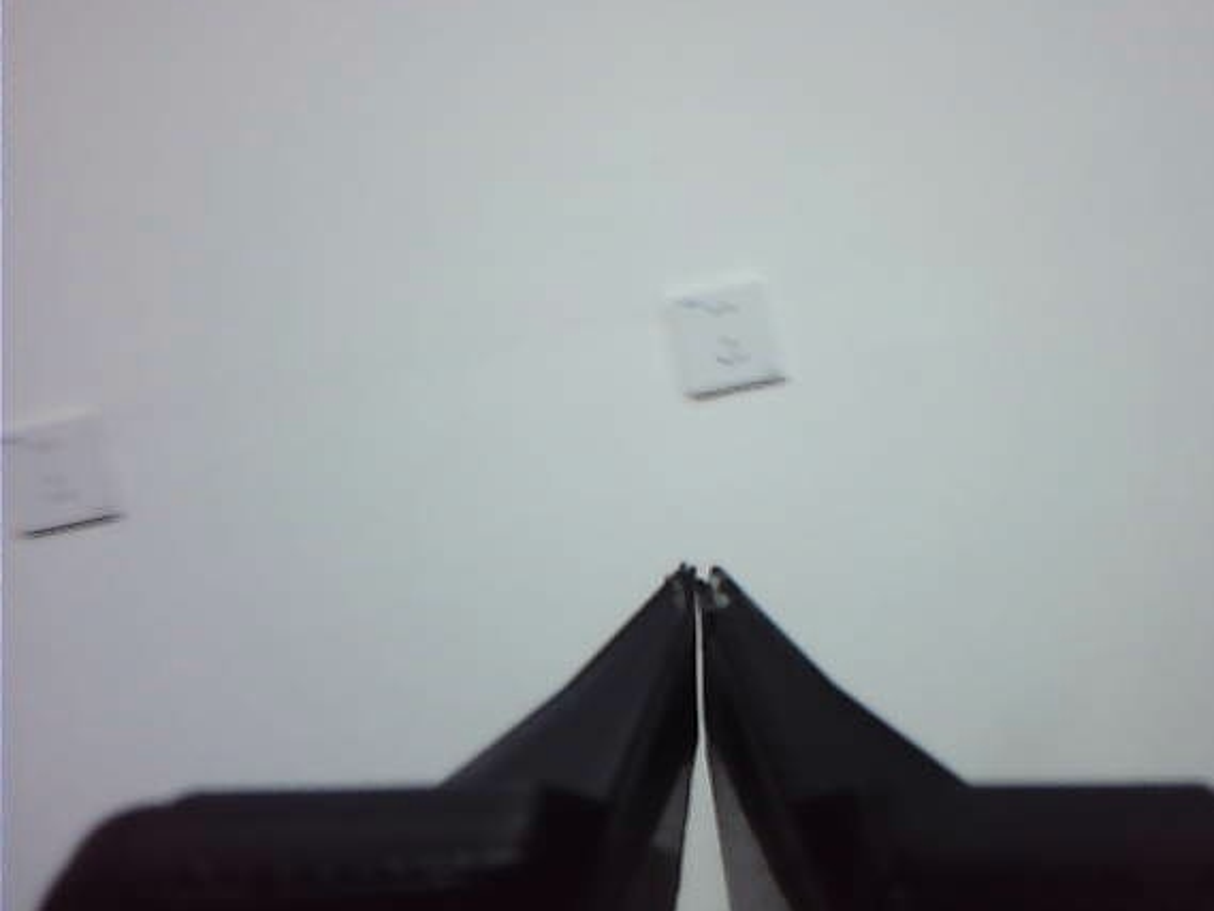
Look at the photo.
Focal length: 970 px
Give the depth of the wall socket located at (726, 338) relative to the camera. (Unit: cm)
Approx. 81.1 centimeters
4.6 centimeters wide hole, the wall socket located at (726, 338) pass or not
Nope
